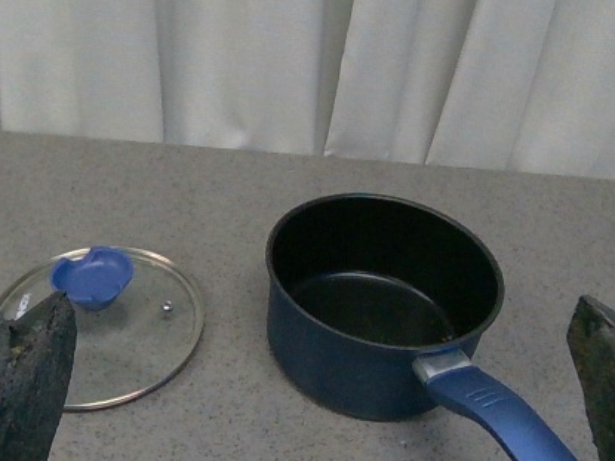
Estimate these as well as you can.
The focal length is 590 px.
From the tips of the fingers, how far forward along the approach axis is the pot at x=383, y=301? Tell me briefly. Approx. 0.318 m.
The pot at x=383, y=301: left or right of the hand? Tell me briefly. The pot at x=383, y=301? right.
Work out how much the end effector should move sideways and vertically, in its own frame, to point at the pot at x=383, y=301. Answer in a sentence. Move the gripper 0.093 m to the right and 0.258 m down.
